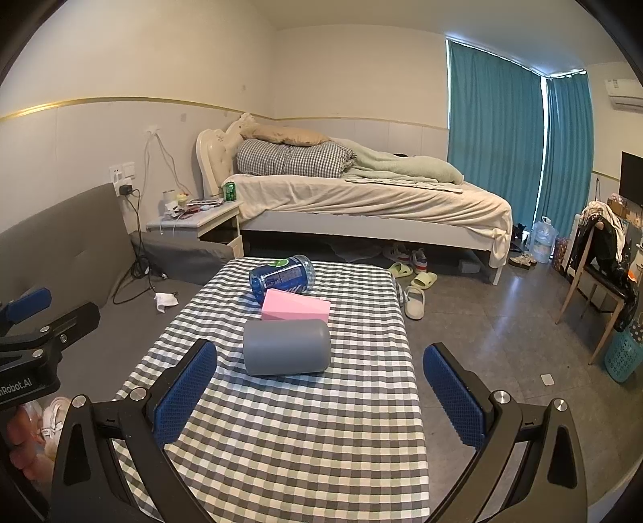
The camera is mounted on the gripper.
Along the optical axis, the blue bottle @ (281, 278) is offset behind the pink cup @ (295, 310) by 80 millimeters.
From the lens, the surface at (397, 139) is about 2446 millimeters away.
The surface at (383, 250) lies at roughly 1837 millimeters from the camera.
